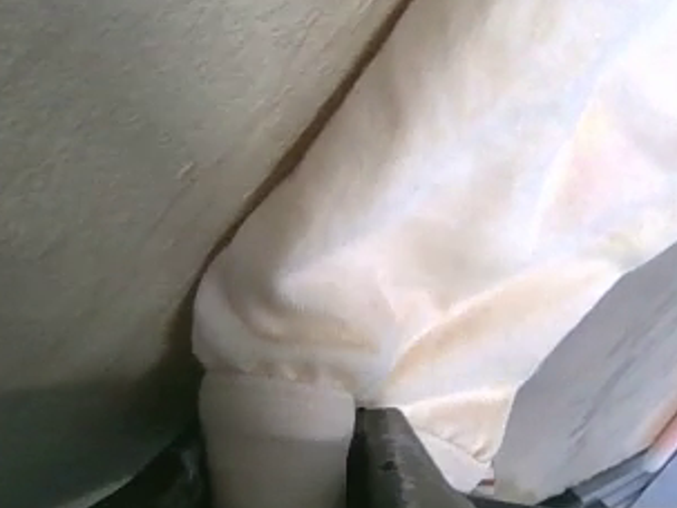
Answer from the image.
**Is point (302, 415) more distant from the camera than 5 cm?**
yes

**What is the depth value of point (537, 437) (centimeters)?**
35.7

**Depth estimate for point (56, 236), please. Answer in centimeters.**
9.7

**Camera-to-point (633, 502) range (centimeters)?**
78.8

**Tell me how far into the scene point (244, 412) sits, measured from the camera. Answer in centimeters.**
12.3

